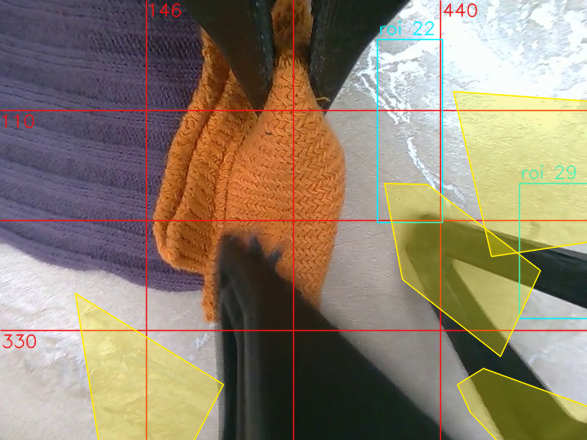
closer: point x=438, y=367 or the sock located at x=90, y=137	sock located at x=90, y=137
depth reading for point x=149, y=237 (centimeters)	11.8
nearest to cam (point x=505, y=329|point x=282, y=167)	point x=282, y=167
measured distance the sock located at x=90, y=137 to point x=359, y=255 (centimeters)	9.2
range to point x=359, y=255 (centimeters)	12.0
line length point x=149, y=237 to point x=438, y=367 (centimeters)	11.3
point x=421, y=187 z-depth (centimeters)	11.3
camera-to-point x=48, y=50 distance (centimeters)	10.2
